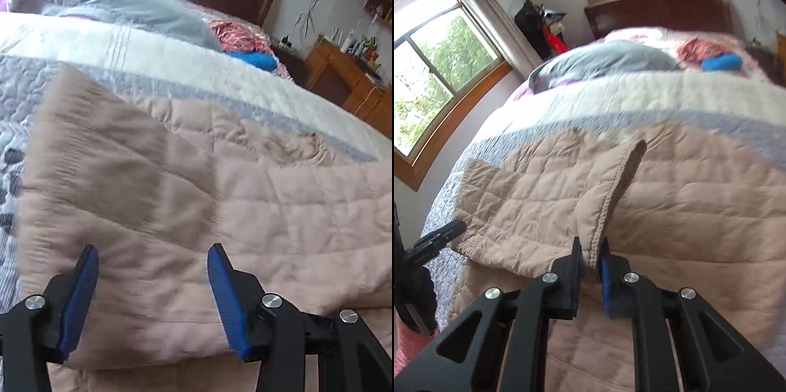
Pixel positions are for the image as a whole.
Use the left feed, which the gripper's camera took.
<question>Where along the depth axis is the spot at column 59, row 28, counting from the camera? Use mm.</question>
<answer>378mm</answer>
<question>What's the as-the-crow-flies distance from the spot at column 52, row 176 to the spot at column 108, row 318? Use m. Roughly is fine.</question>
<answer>0.08m</answer>
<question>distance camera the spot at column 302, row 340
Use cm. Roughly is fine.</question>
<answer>6cm</answer>
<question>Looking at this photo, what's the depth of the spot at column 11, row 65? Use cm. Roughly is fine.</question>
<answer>27cm</answer>
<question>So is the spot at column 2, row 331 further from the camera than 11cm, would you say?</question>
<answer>Nope</answer>
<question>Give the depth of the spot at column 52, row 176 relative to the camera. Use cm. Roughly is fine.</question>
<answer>13cm</answer>
